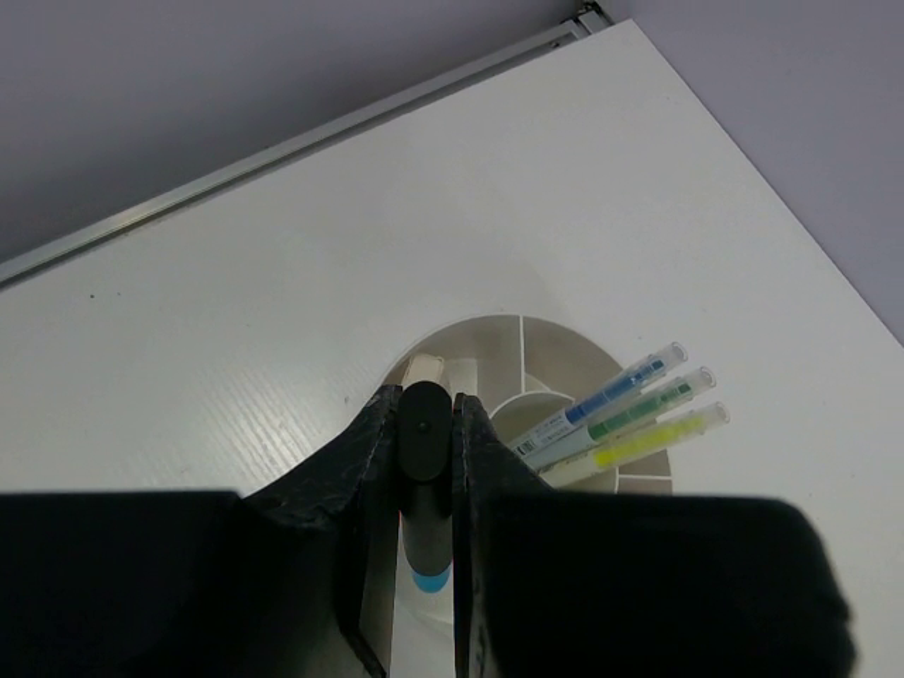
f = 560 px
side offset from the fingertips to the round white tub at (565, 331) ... Right: 6.0cm.
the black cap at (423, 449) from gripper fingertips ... 3.5cm.
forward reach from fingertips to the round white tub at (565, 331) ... 9.3cm.
